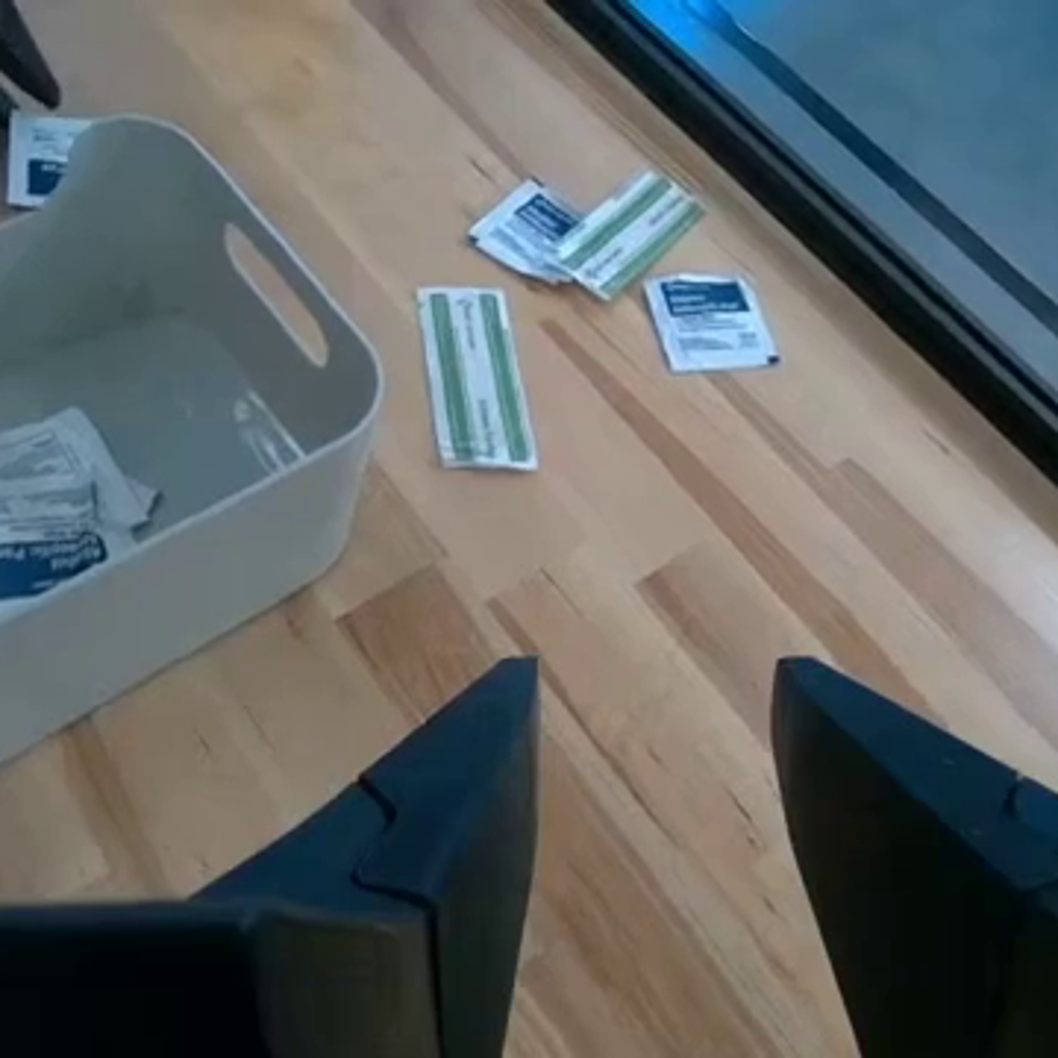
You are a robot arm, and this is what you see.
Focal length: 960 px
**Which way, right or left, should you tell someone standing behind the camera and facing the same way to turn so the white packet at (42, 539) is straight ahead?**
left

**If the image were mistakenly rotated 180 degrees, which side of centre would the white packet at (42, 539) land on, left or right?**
right

